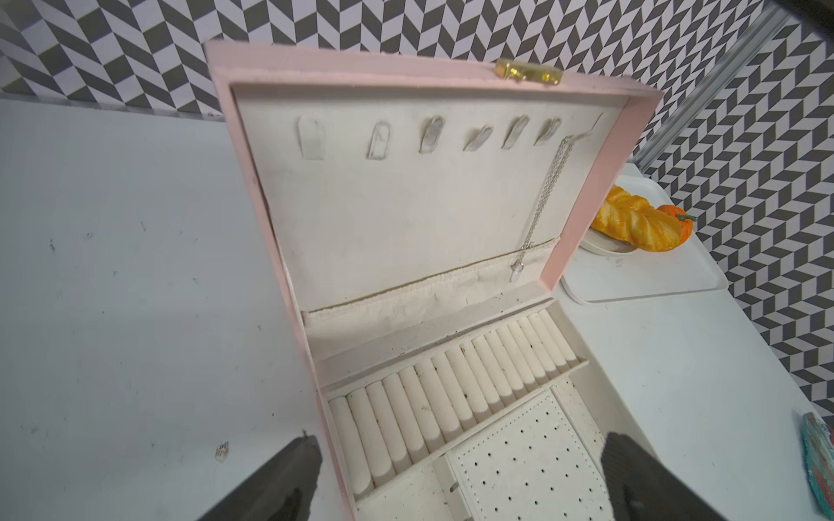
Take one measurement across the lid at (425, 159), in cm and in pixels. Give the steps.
Actual size ≈ 13.1 cm
Edge pixels: (416, 280), (433, 58)
Apparent size = √((433 − 416)² + (280 − 58)²) = 223 px
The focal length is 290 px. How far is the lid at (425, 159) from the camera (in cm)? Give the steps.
Depth = focal length × actual size ÷ apparent size = 290 × 13.1 ÷ 223 = 17.0 cm
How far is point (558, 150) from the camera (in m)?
0.200
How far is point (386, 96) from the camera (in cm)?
12.2
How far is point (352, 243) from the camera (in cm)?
16.8
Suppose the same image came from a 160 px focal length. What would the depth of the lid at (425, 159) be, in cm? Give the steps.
Depth = focal length × actual size ÷ apparent size = 160 × 13.1 ÷ 223 = 9.4 cm
